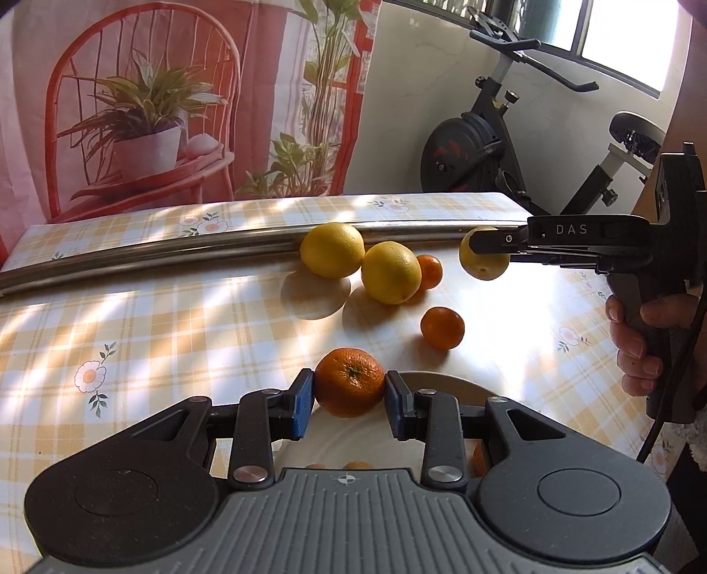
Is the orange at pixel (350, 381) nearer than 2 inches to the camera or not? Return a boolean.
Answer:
False
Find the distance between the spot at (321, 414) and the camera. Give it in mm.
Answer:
Estimated at 192 millimetres.
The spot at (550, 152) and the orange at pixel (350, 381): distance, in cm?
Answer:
~142.0 centimetres
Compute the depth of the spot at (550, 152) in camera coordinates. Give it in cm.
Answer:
About 108.4 centimetres.
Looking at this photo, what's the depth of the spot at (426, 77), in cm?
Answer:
About 123.1 centimetres from the camera.
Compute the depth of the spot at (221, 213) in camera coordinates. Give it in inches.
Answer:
Somewhere near 15.7 inches.
